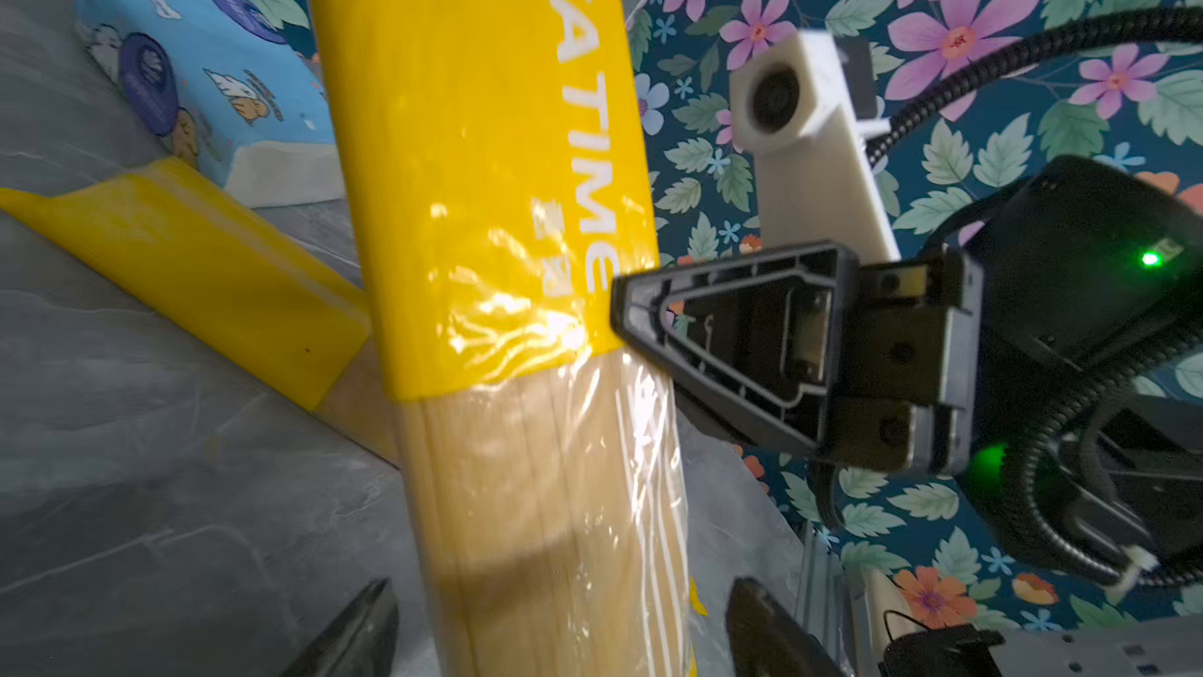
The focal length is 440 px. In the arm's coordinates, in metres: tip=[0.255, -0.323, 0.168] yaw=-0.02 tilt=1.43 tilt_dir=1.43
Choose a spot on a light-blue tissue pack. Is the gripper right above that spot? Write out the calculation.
Light-blue tissue pack: at (219, 86)
Spot straight below the gripper: (493, 652)
Offset right in the picture ≈ -0.188 m
Offset up in the picture ≈ 0.249 m
Picture right, in the arm's axes = (cos(yaw), sin(yaw)) = (cos(-0.02), sin(-0.02)) = (1.000, -0.020)
Picture up, in the arm's axes = (-sin(yaw), cos(yaw)) = (0.020, 1.000)
Move = offset right · picture right + offset up · picture up = -0.188 · (1.000, -0.020) + 0.249 · (0.020, 1.000) = (-0.183, 0.253) m
New position = tip + move = (0.255, -0.323) + (-0.183, 0.253) = (0.072, -0.070) m
Length of the move = √((-0.183)² + 0.253²) = 0.312 m
Lined up (within 0.02 m)? 0.312 ≥ 0.02, so no
